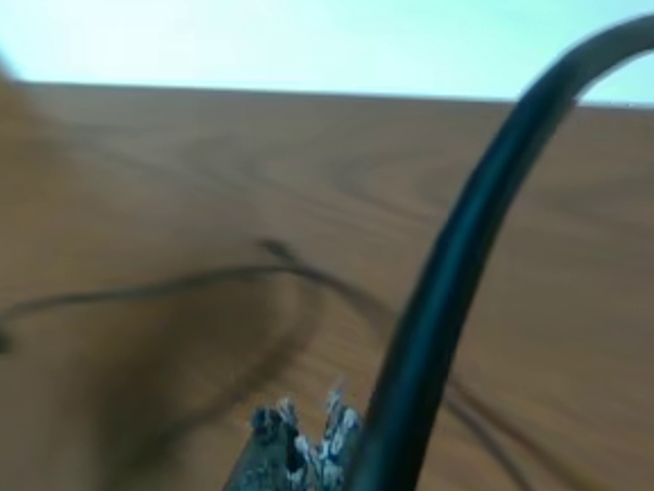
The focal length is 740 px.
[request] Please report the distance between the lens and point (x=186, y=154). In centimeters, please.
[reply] 77.4 cm
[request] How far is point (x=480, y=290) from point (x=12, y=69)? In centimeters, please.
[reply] 87.7 cm
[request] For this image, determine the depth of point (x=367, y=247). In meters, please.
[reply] 0.571 m
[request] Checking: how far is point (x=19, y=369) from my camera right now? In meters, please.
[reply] 0.638 m
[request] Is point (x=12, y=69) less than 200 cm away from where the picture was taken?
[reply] yes
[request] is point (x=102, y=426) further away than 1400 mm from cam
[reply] no
